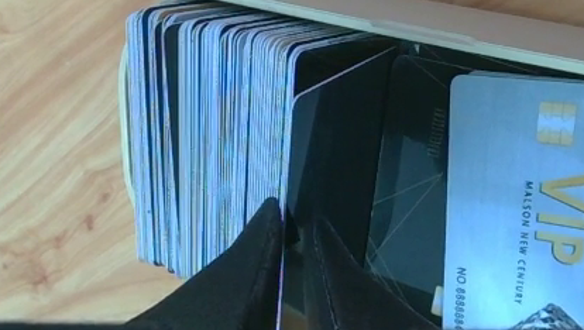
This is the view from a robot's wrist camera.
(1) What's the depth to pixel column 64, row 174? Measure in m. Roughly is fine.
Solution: It's roughly 0.30 m from the lens.
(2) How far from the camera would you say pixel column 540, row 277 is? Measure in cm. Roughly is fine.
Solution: Maybe 17 cm.
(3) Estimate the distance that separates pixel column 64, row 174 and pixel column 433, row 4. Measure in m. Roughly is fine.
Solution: Best guess: 0.20 m.
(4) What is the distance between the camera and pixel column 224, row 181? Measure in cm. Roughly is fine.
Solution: Roughly 17 cm.
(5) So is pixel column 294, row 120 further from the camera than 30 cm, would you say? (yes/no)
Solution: No
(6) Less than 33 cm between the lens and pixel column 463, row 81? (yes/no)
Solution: Yes
